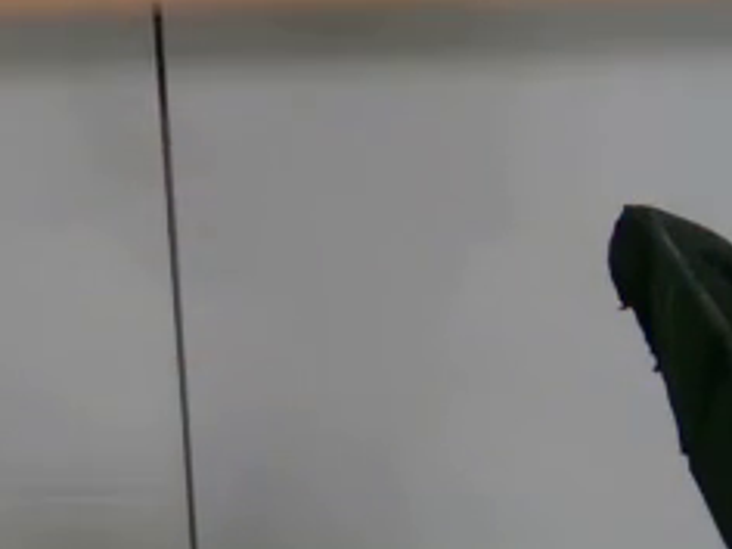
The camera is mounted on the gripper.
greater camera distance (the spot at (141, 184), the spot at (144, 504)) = The spot at (144, 504)
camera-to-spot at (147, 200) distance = 30.2 cm
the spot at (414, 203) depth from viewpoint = 31.9 cm
